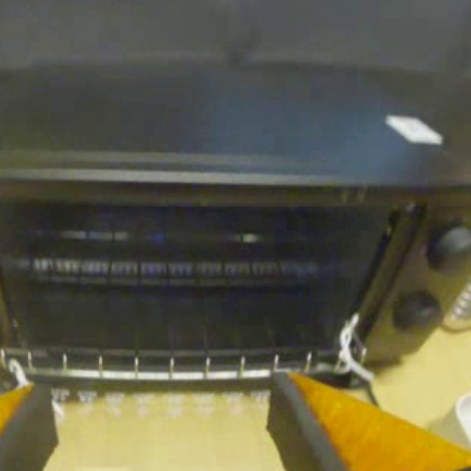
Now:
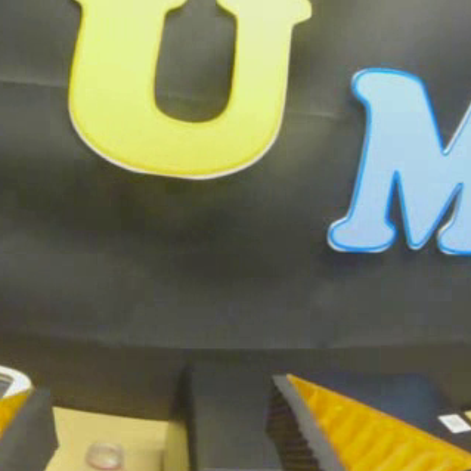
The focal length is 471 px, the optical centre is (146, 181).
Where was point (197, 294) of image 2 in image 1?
[58, 7]
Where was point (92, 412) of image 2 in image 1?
out of view
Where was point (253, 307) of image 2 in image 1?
[132, 18]
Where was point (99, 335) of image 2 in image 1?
out of view
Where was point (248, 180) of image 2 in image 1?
out of view
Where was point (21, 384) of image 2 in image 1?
out of view
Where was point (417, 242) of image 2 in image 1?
out of view
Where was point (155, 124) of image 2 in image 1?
out of view
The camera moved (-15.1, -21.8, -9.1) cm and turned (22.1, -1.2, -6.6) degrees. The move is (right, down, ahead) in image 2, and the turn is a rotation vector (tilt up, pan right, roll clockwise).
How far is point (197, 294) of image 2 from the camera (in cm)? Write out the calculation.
Same point in image 1: (58, 7)
Lens distortion: too large to triangulate
Depth by eye ≈ 66.6 cm
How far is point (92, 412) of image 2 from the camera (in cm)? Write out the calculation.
Same point in image 1: out of view, so can't triangulate
Depth by eye ≈ 70.0 cm
